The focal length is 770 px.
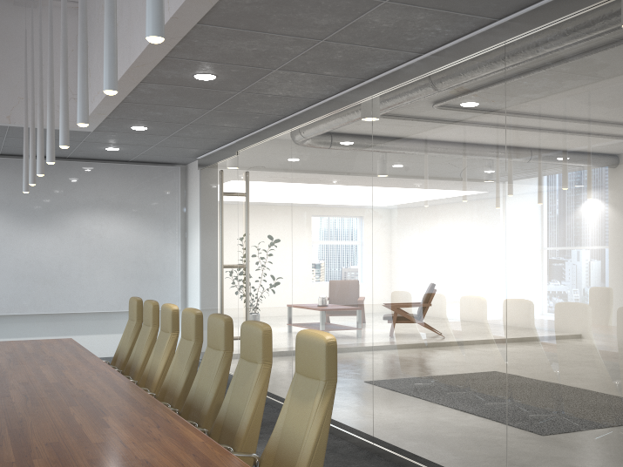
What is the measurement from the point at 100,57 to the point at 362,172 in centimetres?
312

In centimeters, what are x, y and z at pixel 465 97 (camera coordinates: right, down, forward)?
(118, -104, 591)

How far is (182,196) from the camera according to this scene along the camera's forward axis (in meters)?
13.7

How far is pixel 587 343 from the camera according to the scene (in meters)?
4.68

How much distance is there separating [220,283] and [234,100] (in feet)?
11.5

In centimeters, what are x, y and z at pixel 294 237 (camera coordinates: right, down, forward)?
(-20, 5, 904)

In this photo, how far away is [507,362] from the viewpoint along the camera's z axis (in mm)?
5387

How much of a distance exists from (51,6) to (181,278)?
24.5 ft

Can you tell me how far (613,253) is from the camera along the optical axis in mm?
4501

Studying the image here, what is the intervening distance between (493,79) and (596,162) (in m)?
1.24

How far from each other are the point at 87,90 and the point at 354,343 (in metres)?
3.85

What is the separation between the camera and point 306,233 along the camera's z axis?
8.71 meters

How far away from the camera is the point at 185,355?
641 centimetres

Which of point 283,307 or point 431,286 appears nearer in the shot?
point 431,286

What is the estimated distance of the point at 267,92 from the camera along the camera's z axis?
7.87 m

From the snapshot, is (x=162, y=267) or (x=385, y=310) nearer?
(x=385, y=310)

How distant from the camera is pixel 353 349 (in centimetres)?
760

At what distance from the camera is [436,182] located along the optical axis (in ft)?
20.6

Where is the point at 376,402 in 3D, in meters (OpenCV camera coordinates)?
(0.61, 1.57, 7.14)

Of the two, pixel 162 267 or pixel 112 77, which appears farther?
pixel 162 267

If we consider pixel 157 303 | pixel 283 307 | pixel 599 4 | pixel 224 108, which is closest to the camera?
pixel 599 4

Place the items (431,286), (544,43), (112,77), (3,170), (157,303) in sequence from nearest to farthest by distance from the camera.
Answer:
1. (112,77)
2. (544,43)
3. (431,286)
4. (157,303)
5. (3,170)

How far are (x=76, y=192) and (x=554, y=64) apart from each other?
9483mm
